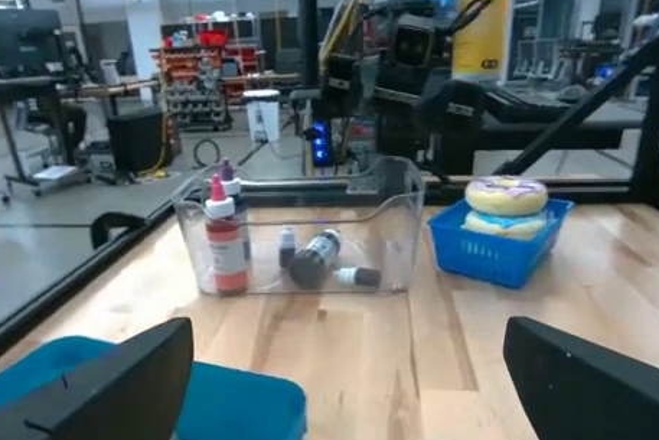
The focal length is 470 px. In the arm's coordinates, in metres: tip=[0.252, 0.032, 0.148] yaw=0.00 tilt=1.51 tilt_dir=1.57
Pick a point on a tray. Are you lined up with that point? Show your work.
Tray: pixel (234, 407)
Where the gripper would land if it went straight down: below the image
Error right in the image ≈ -0.063 m
Error up in the image ≈ 0.122 m
Image right, in the arm's axes = (cos(yaw), sin(yaw)) = (cos(0.00), sin(0.00)) = (1.000, 0.000)
Image up, in the arm's axes = (-sin(yaw), cos(yaw)) = (0.000, 1.000)
Move = error right * image right + error up * image up = -0.063 * (1.000, 0.000) + 0.122 * (0.000, 1.000) = (-0.063, 0.122) m
New position = tip + move = (0.252, 0.032) + (-0.063, 0.122) = (0.189, 0.154) m
Length of the move = sqrt((-0.063)^2 + 0.122^2) = 0.137 m
Lined up (within 0.02 m)? 0.137 >= 0.02, so no
